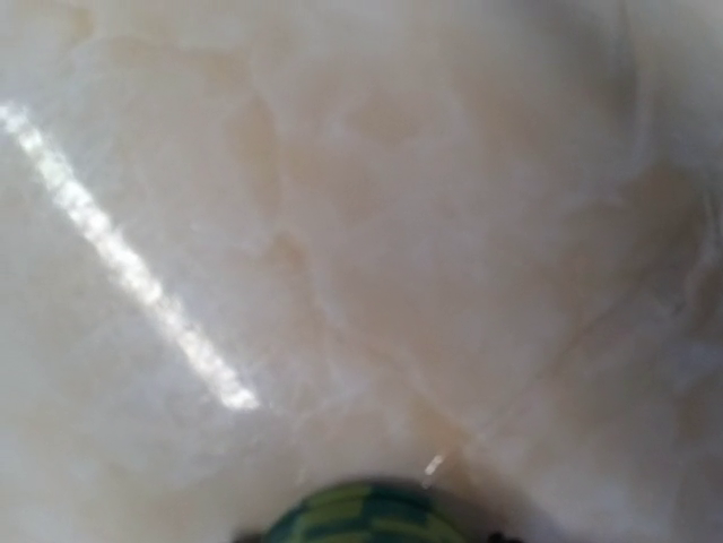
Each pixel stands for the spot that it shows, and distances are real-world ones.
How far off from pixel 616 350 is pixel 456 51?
0.057 meters

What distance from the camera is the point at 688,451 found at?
0.093 m

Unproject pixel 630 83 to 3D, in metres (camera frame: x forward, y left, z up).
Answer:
(0.090, -0.047, 0.032)

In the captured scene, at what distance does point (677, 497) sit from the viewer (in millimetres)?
94

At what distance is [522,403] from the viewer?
9.4 cm

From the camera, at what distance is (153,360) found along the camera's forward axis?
0.095 metres

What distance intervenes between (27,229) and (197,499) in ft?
0.186

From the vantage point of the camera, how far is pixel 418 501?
0.307 feet

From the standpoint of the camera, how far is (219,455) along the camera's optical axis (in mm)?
96

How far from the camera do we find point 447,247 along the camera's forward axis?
0.092m

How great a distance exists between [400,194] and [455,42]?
2.7 centimetres

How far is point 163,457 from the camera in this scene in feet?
0.315

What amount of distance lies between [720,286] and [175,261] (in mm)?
94

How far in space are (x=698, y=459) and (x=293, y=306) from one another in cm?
7.8

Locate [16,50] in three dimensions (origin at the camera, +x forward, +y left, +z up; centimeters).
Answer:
(9.2, 6.2, 4.1)

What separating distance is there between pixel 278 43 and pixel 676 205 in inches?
2.86

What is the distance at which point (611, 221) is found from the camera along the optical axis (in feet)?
0.300

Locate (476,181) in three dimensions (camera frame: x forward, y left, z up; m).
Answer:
(0.092, -0.019, 0.015)
